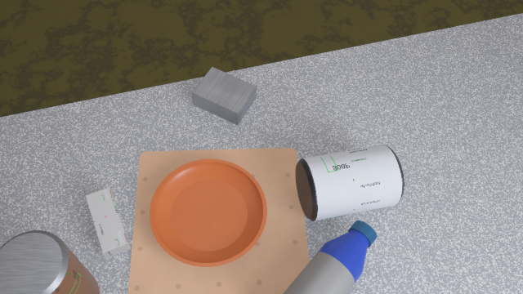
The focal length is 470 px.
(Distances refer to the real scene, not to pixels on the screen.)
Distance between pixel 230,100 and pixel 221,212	153 millimetres
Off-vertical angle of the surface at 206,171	59 deg
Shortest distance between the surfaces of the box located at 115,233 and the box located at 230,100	163 millimetres
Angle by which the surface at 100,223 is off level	0 deg
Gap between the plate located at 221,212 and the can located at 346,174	42 millimetres
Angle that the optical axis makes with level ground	58 deg
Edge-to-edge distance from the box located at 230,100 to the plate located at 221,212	67 millimetres
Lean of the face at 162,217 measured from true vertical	60 deg
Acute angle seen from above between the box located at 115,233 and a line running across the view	65 deg
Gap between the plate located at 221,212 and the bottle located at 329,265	59 millimetres
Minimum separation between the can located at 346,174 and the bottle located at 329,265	10 millimetres
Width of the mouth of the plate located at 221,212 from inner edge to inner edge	128 millimetres
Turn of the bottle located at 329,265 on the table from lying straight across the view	49 deg
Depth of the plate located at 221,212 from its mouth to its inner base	13 millimetres
